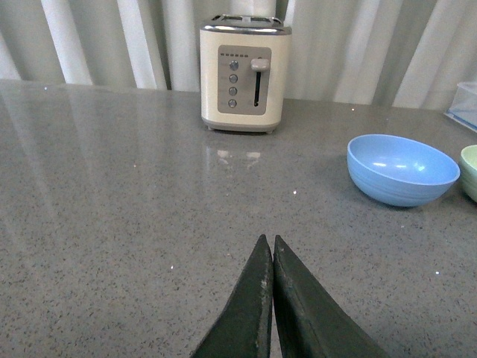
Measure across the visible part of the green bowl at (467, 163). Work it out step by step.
Actual size ~ 7.0 cm
Edges: (468, 146), (468, 195)
Size in pixels = 195 - 146 = 49 px
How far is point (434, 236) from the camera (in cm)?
33.5
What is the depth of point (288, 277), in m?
0.077
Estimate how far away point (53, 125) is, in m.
0.553
